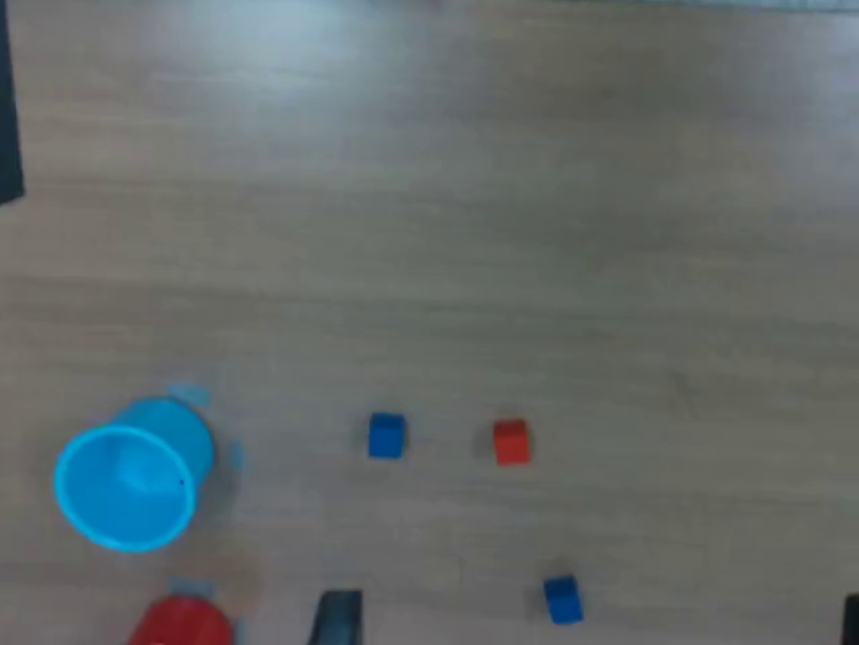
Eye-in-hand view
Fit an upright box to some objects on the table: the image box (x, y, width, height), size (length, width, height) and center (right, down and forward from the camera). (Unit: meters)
- red cube: [494, 419, 36, 46]; [0.025, 0.023, 0.027]; [0.062, 0.090, 0.624] m
- blue cube: [368, 413, 39, 47]; [0.026, 0.026, 0.030]; [-0.032, 0.085, 0.625] m
- blue cube: [544, 575, 40, 50]; [0.028, 0.027, 0.025]; [0.109, 0.223, 0.666] m

